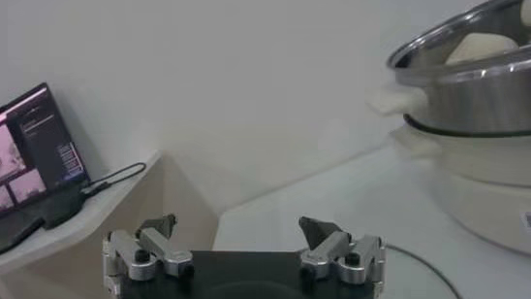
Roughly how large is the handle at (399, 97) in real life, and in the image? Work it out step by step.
Actual size ≈ 6.6 cm
Edges: (366, 101), (426, 95)
Size in pixels = √((426 − 366)² + (101 − 95)²) = 60 px
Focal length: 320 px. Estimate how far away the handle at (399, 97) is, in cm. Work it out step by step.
Distance = focal length × actual size ÷ size in pixels = 320 × 6.6 ÷ 60 = 35.2 cm
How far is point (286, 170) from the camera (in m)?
0.73
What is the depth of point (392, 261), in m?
0.41
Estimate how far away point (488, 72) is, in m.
0.27
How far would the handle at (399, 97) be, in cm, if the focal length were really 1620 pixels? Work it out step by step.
Distance = focal length × actual size ÷ size in pixels = 1620 × 6.6 ÷ 60 = 178.2 cm
